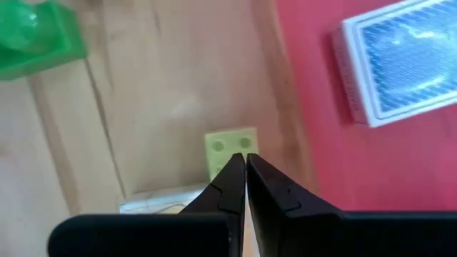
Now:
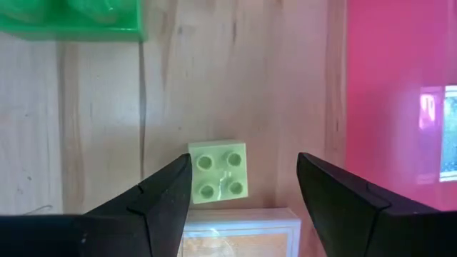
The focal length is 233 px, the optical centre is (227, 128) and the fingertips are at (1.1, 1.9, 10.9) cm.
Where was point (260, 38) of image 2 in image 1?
[182, 22]
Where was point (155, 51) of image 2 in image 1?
[97, 62]
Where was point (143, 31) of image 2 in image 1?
[79, 48]
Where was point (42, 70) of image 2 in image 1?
[23, 101]
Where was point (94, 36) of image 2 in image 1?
[44, 64]
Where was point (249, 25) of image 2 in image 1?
[169, 13]
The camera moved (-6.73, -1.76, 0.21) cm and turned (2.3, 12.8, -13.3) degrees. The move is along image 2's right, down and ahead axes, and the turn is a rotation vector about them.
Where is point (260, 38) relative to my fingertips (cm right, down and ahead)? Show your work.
Match in image 1: (182, 22)
Lens distortion: small
With the camera's turn undone = (182, 22) rotated by (-2.3, -12.8, 13.3) degrees = (153, 13)
Parallax in x = 153 - 260 = -107 px
Pixels from centre = 153 - 227 = -74 px
Depth = (focal length * move right - pixels from centre * move ahead) / parallax = (233 * (-6.73) - (-74) * 0.21) / (-107) = (-1568.09 - (-15.54)) / (-107) = -1552.55 / (-107) = 14.5 cm
Right of the camera = (x - centre x) * depth / focal length = (260 - 227) * 14.5 / 233 = 2.1 cm
Down from the camera = (y - centre y) * depth / focal length = (38 - 128) * 14.5 / 233 = -5.6 cm
Offset = (right, down, depth) - fingertips = (2.1, -5.6, 14.5) - (1.1, 1.9, 10.9) = (1.0, -7.5, 3.6) cm
Between the fingers? no
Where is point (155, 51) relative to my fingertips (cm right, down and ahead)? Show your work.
Match in image 1: (97, 62)
Lens distortion: small
With the camera's turn undone = (97, 62) rotated by (-2.3, -12.8, 13.3) degrees = (43, 24)
Parallax in x = 43 - 155 = -112 px
Pixels from centre = 43 - 227 = -184 px
Depth = (focal length * move right - pixels from centre * move ahead) / parallax = (233 * (-6.73) - (-184) * 0.21) / (-112) = (-1568.09 - (-38.64)) / (-112) = -1529.45 / (-112) = 13.7 cm
Right of the camera = (x - centre x) * depth / focal length = (155 - 227) * 13.7 / 233 = -4.2 cm
Down from the camera = (y - centre y) * depth / focal length = (51 - 128) * 13.7 / 233 = -4.5 cm
Offset = (right, down, depth) - fingertips = (-4.2, -4.5, 13.7) - (1.1, 1.9, 10.9) = (-5.3, -6.4, 2.8) cm
Between the fingers? no
